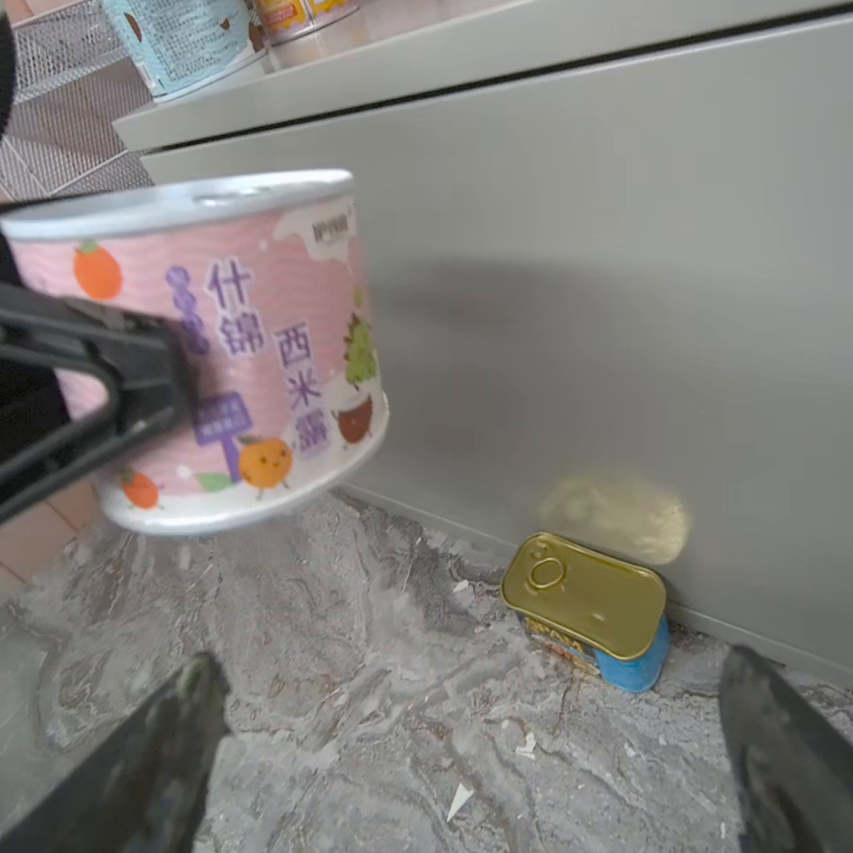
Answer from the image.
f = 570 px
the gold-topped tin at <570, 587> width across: 5.1 centimeters.
